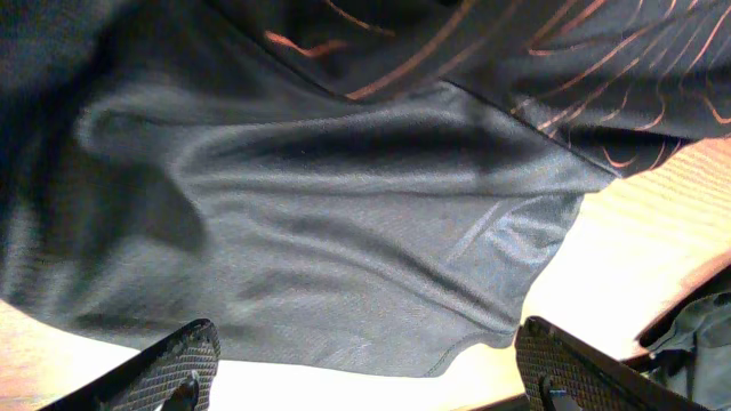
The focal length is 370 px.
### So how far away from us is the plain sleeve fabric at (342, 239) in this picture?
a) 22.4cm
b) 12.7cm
b) 12.7cm

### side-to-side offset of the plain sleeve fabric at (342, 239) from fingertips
left 0.8cm

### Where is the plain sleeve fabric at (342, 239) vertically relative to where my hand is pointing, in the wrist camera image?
up 0.6cm

